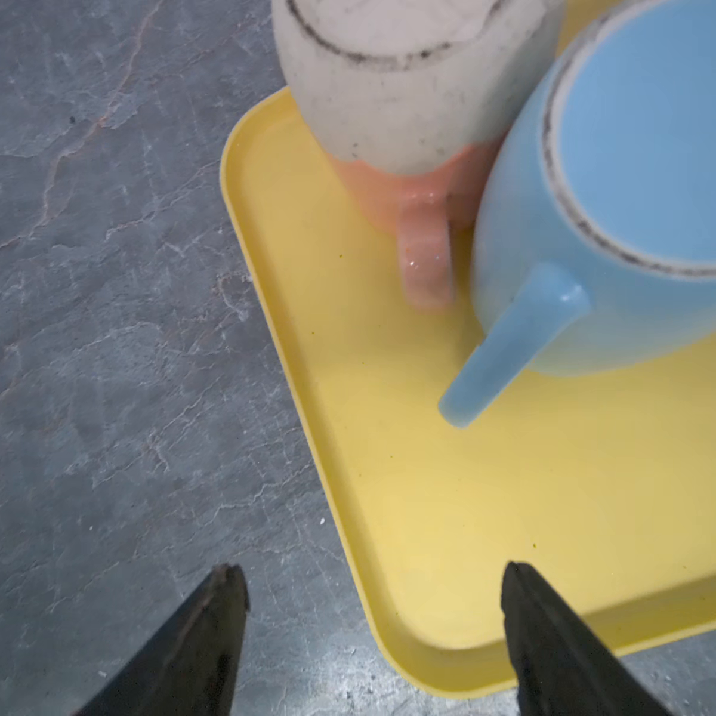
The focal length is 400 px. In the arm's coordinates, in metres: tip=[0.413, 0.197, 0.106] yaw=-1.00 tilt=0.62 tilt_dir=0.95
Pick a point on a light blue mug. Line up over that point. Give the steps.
Light blue mug: at (682, 185)
Spot straight below the gripper: (419, 495)
Offset right in the picture ≈ 0.064 m
Offset up in the picture ≈ 0.077 m
Picture right, in the arm's axes = (cos(yaw), sin(yaw)) = (cos(-1.00), sin(-1.00)) = (0.540, -0.841)
Picture up, in the arm's axes = (-sin(yaw), cos(yaw)) = (0.841, 0.540)
Move = offset right × picture right + offset up × picture up = 0.064 × (0.540, -0.841) + 0.077 × (0.841, 0.540) = (0.099, -0.012) m
New position = tip + move = (0.413, 0.197) + (0.099, -0.012) = (0.512, 0.185) m
Length of the move = √(0.099² + (-0.012)²) = 0.100 m
Lined up before the move (within 0.02 m)? 0.100 ≥ 0.02, so no
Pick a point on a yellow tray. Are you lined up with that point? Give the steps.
Yellow tray: at (620, 496)
Spot straight below the gripper: (419, 495)
Offset right in the picture ≈ 0.082 m
Offset up in the picture ≈ 0.004 m
Picture right, in the arm's axes = (cos(yaw), sin(yaw)) = (cos(-1.00), sin(-1.00)) = (0.540, -0.841)
Picture up, in the arm's axes = (-sin(yaw), cos(yaw)) = (0.841, 0.540)
Move = offset right × picture right + offset up × picture up = 0.082 × (0.540, -0.841) + 0.004 × (0.841, 0.540) = (0.048, -0.067) m
New position = tip + move = (0.413, 0.197) + (0.048, -0.067) = (0.461, 0.130) m
Length of the move = √(0.048² + (-0.067)²) = 0.082 m
Lined up (within 0.02 m)? 0.082 ≥ 0.02, so no
